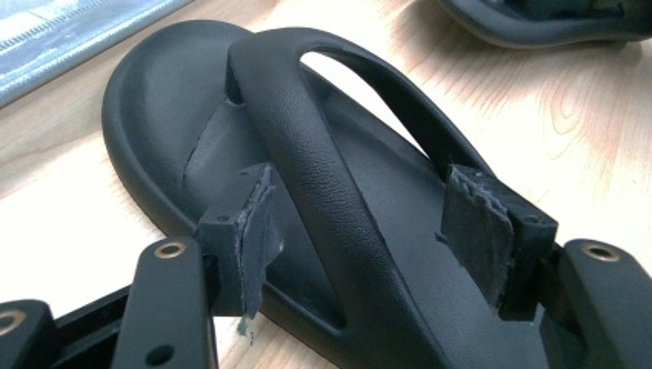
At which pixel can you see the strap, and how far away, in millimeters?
[323,185], 116 millimeters

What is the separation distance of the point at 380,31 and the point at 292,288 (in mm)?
203

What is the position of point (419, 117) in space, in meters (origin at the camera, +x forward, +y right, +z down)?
(0.159, 0.044, -0.032)

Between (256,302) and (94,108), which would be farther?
(94,108)

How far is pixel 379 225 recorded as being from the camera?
0.157m

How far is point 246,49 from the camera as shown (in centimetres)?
13.6

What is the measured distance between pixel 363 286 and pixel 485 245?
0.045m

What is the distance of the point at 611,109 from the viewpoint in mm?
273

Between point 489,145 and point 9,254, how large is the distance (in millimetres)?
258

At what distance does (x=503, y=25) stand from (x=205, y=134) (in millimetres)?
220

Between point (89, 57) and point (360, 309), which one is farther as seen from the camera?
point (89, 57)

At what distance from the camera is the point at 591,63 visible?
298 mm

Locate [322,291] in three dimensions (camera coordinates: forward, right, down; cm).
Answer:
(12.8, -0.2, 4.1)

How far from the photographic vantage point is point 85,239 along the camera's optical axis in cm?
14.1

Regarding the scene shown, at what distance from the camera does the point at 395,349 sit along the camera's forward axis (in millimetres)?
116

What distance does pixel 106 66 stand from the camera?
0.181 metres

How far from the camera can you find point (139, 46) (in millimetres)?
168

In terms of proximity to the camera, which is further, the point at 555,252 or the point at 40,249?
the point at 40,249
